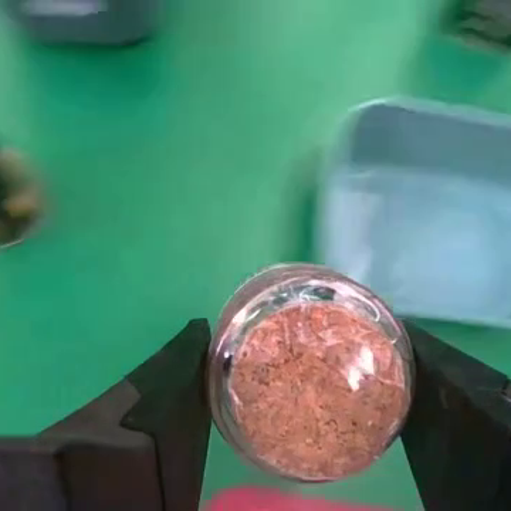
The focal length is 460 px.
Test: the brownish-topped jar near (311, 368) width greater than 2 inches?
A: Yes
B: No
B
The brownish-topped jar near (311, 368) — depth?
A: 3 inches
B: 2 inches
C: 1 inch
A
